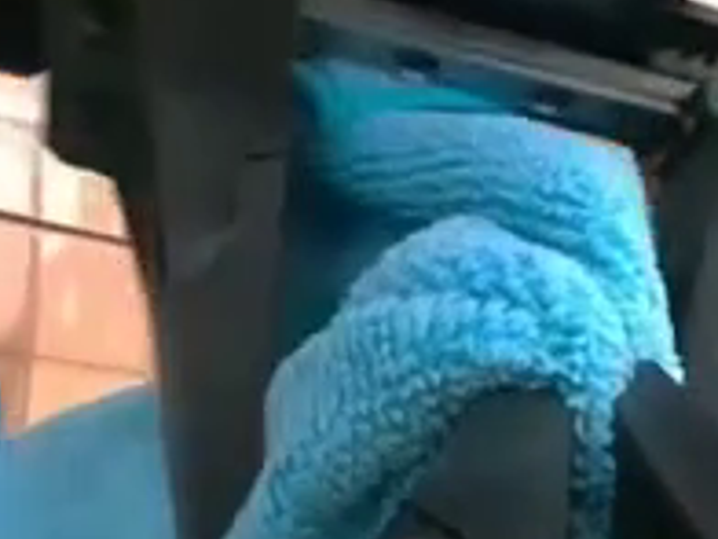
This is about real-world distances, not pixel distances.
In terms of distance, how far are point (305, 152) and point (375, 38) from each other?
0.020 meters

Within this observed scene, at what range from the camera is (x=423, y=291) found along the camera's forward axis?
102 mm

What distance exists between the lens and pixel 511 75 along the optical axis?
15.5cm

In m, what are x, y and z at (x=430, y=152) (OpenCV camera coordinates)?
(0.008, -0.013, 0.134)

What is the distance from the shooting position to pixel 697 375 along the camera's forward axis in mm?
131

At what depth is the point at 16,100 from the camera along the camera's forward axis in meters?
0.400

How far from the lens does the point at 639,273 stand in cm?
11.9

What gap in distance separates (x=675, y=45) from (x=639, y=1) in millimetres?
11

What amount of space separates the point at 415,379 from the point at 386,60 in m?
0.066

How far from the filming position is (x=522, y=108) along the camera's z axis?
0.160 metres

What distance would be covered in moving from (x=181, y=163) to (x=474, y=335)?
0.047 m

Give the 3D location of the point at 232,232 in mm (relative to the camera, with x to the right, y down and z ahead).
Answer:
(-13, -4, 130)

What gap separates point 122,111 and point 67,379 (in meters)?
0.240

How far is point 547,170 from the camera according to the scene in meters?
0.125

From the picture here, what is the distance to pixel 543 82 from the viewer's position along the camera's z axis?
156mm

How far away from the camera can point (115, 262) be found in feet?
1.284

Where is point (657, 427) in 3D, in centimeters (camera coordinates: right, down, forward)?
(2.2, 1.2, 8.7)
